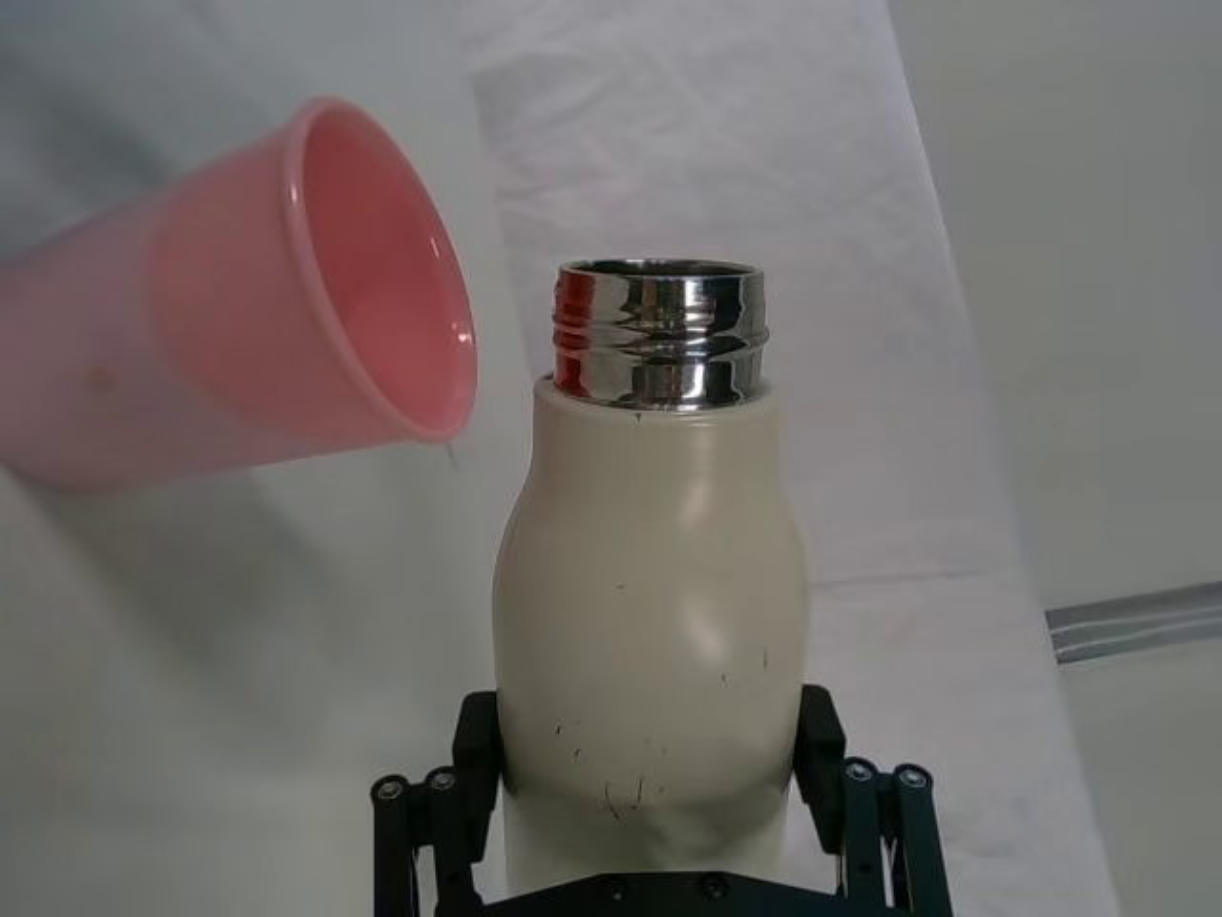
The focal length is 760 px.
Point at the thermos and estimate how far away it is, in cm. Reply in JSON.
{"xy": [650, 612], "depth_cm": 13.5}
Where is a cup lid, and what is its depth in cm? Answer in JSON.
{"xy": [659, 344], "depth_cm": 12.6}
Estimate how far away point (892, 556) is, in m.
0.54
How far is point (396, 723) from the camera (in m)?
0.27
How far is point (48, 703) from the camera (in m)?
0.15
